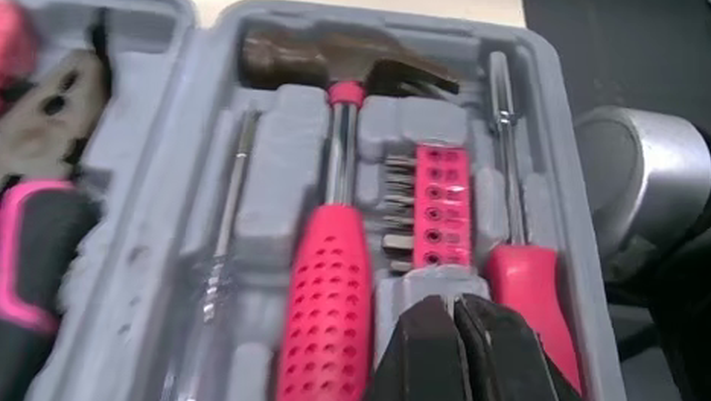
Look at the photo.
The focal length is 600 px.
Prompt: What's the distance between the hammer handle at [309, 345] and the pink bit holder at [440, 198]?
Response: around 5.9 centimeters

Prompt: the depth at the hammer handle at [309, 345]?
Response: around 14.2 centimeters

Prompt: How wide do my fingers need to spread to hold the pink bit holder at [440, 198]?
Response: around 1.6 centimeters

